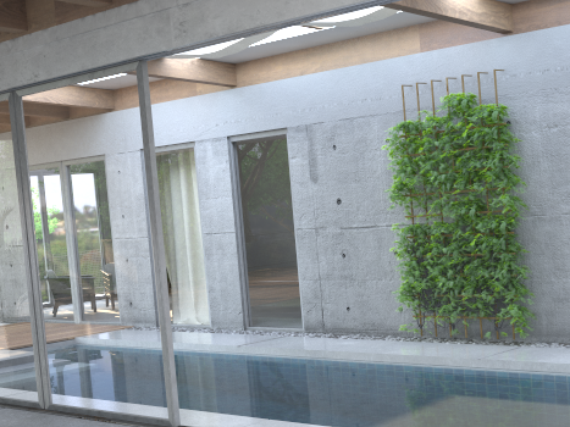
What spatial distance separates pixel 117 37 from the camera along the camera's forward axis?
8.04 meters

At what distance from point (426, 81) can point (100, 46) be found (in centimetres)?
429

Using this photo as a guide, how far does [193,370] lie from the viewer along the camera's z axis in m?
11.4

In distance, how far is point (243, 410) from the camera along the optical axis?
8.88 metres

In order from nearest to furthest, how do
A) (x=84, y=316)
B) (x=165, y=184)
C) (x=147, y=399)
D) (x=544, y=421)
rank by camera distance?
(x=544, y=421) < (x=147, y=399) < (x=84, y=316) < (x=165, y=184)

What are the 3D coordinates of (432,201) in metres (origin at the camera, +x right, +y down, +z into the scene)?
(1.55, -0.12, 11.30)

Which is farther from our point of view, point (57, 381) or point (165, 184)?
point (165, 184)

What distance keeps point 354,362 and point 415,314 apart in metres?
1.07

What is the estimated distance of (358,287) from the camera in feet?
40.5

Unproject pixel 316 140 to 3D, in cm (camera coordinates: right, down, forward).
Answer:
(38, -84, 1267)

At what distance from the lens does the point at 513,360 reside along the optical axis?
965cm

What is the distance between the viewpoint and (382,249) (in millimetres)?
12030

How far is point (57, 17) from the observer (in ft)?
28.1

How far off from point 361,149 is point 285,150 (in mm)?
1336

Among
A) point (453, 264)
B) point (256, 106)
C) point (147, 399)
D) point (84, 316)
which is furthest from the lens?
point (256, 106)

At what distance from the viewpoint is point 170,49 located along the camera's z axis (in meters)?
7.67

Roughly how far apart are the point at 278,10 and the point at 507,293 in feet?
15.8

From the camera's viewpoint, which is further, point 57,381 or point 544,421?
point 57,381

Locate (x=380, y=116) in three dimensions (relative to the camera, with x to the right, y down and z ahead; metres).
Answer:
(1.05, -1.07, 11.92)

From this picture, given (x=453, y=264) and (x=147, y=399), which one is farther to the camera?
(x=453, y=264)

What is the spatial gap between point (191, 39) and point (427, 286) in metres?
4.83

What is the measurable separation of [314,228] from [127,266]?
15.3 ft

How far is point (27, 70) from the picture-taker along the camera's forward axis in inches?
353
